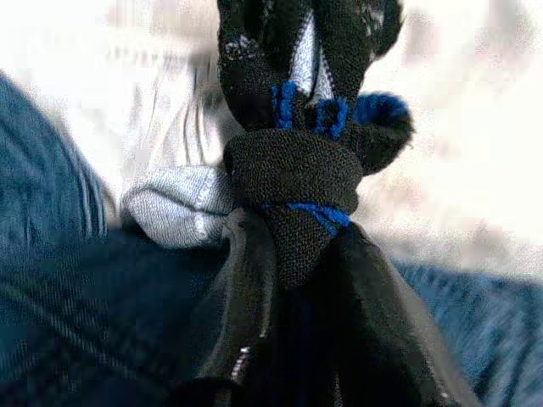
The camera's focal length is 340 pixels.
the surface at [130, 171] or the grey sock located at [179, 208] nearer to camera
the grey sock located at [179, 208]

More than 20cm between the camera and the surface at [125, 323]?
nope

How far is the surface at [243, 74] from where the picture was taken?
approximately 9.4cm

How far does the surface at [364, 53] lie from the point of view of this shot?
approximately 8.9cm

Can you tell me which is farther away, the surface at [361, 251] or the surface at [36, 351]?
the surface at [36, 351]

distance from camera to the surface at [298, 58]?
approximately 9.0cm

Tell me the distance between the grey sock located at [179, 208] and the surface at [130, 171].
approximately 3.8cm

